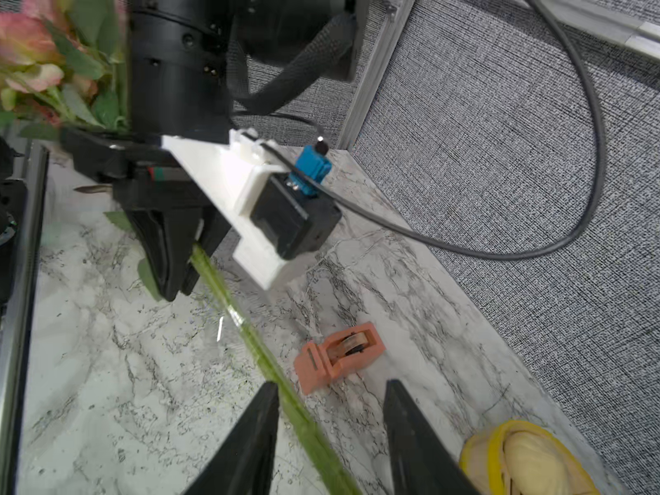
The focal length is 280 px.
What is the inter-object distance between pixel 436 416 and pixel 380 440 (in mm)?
107

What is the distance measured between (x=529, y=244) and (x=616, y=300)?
148 millimetres

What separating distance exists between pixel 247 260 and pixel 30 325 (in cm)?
35.8

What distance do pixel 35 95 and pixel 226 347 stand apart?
299mm

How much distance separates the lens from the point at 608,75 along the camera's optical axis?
0.431 m

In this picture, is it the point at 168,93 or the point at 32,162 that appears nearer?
the point at 168,93

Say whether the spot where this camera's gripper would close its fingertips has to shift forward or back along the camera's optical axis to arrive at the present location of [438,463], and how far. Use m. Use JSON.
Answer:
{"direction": "back", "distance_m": 0.035}

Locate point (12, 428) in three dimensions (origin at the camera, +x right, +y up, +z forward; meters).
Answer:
(-0.293, -0.156, 0.264)

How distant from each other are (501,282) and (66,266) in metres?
0.751

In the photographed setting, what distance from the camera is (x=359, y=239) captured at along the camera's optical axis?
0.631m

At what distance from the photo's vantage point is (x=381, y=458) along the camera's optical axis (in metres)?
0.359

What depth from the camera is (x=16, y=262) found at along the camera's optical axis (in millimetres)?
352

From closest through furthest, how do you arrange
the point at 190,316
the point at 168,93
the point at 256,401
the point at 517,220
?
the point at 256,401, the point at 168,93, the point at 190,316, the point at 517,220

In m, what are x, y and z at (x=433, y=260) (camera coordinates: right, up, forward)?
(0.256, -0.029, 0.681)

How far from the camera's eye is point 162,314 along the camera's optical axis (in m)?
0.376

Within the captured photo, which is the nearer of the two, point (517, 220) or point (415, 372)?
point (415, 372)

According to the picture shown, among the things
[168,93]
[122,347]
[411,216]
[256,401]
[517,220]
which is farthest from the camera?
[411,216]

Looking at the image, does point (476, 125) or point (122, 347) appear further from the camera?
point (476, 125)

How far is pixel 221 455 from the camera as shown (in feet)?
0.212

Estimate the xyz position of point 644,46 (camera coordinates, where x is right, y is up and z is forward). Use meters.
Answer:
(0.437, 0.259, 0.369)

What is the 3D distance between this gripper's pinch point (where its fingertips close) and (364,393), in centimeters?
34.6

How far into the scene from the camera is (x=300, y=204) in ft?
0.391

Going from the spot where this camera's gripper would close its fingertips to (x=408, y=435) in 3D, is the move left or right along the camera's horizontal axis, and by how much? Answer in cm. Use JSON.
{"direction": "right", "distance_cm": 1.8}

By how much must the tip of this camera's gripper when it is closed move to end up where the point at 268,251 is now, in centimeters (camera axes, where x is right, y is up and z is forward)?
(-3.0, 4.7, 3.1)

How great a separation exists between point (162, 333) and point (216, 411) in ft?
0.384

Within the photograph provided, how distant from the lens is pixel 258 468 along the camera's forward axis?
0.075 meters

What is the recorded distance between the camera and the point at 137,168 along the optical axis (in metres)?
0.134
